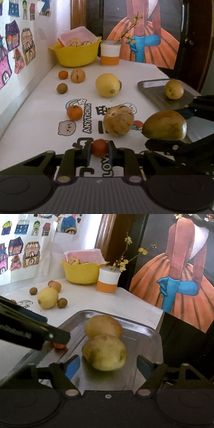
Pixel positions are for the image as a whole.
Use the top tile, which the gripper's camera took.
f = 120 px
### Tell me how much more distant the little red fruit at pixel <99, 147> is than the point at <111, 149>.
23 mm

### Am I right that the point at <136, 30> is closer to the camera than the point at <32, 97>, or not?
A) Yes
B) No
B) No

### Distance of the point at <57, 29> from the lens?
A) 78 mm
B) 257 mm
C) 466 mm
D) 141 mm
C) 466 mm

### depth check: the point at <145, 55> beyond the point at <123, 115>?
A) No
B) Yes
B) Yes

